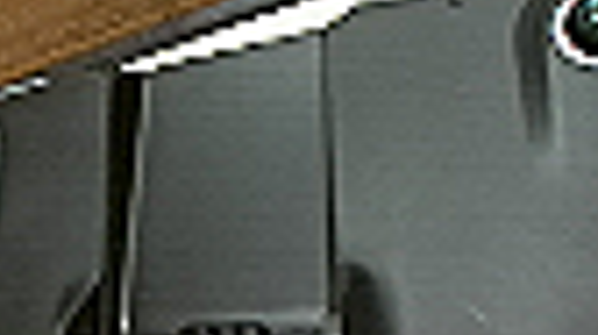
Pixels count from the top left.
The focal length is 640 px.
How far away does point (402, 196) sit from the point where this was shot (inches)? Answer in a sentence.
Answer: That's 16.8 in.
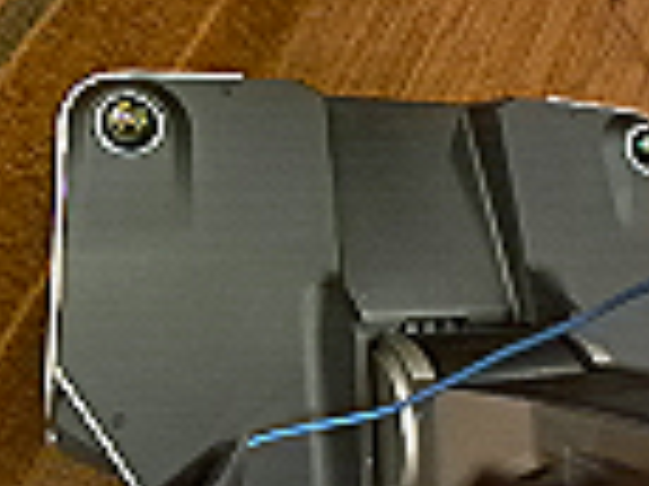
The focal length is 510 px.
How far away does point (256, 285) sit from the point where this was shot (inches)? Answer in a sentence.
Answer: That's 16.4 in.
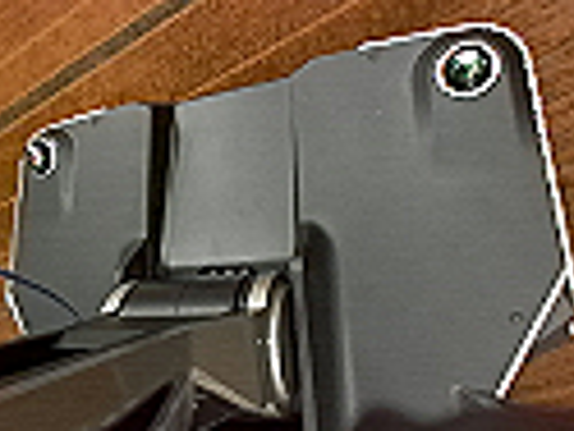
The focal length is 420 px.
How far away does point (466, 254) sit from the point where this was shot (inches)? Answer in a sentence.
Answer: That's 14.8 in.
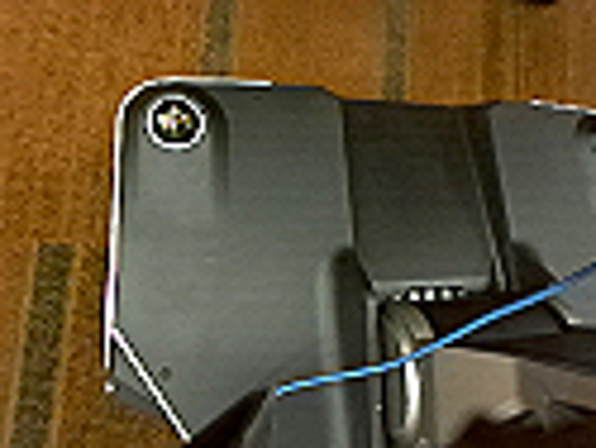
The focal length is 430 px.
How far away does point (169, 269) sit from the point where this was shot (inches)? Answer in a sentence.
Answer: That's 16.0 in.
